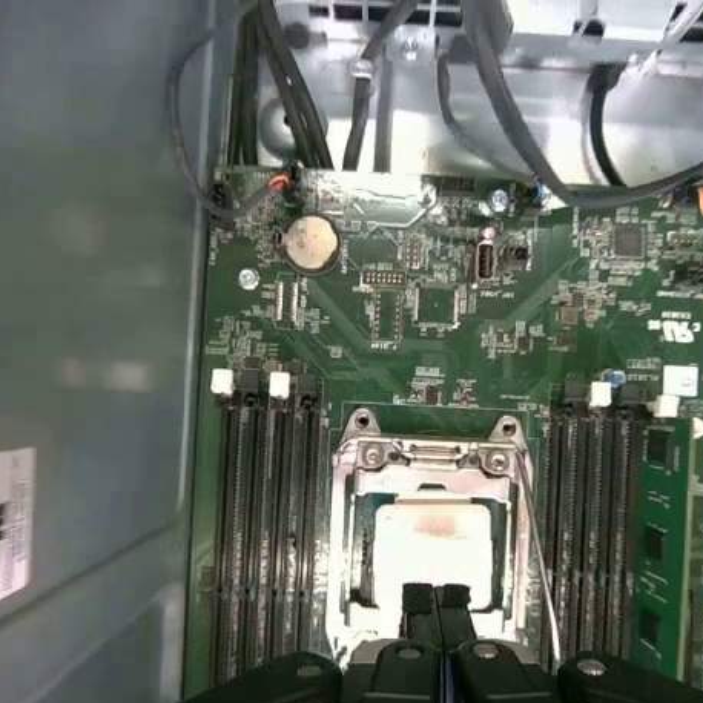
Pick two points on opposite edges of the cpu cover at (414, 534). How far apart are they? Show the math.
Real size ≈ 8.0 cm
Edge pixels: (329, 531), (540, 540)
Apparent size = sqrt((540 - 329)^2 + (540 - 531)^2) = 211 px
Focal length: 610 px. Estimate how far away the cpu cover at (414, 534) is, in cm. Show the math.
Distance from the camera = focal length * real size / apparent size = 610 * 8.0 / 211 = 23.1 cm
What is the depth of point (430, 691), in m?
0.098
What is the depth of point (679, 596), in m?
0.202
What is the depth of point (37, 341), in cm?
12.6
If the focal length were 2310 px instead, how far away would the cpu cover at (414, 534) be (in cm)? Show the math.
Distance from the camera = focal length * real size / apparent size = 2310 * 8.0 / 211 = 87.6 cm
